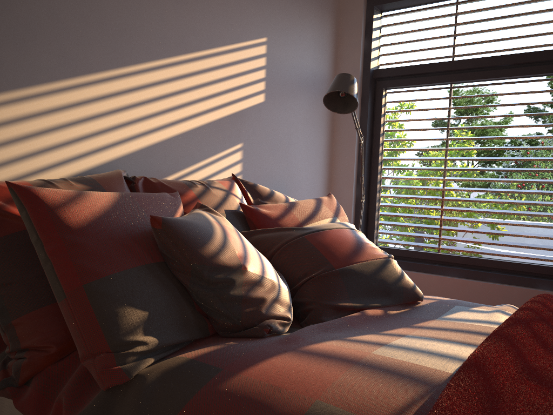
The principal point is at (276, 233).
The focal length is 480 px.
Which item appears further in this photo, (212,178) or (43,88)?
(212,178)

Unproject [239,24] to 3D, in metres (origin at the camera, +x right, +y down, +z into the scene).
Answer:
(-0.21, -1.17, 2.67)

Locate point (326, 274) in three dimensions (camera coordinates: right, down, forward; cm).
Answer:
(19, 15, 179)

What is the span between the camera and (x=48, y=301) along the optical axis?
139cm

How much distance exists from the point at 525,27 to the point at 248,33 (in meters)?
1.76

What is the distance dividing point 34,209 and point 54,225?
0.21ft

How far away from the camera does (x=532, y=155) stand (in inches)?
119

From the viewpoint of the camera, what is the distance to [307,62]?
10.7 feet

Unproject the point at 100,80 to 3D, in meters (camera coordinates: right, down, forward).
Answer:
(-0.74, -0.64, 2.00)

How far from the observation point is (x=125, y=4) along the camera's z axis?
2.07 meters

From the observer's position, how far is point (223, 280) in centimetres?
147

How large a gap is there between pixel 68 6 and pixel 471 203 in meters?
2.64

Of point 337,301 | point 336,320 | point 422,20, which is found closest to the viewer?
point 336,320

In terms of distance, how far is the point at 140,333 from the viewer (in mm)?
1301

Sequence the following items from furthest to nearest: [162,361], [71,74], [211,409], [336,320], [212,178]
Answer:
[212,178]
[71,74]
[336,320]
[162,361]
[211,409]

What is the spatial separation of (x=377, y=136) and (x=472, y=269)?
1.17 m

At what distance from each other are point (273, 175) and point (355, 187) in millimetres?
813

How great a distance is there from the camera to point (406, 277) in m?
1.96

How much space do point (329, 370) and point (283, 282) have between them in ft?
2.01

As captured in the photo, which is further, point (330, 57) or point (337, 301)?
point (330, 57)

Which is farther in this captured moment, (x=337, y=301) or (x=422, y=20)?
(x=422, y=20)

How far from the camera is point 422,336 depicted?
1.49 metres

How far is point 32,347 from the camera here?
1.35m
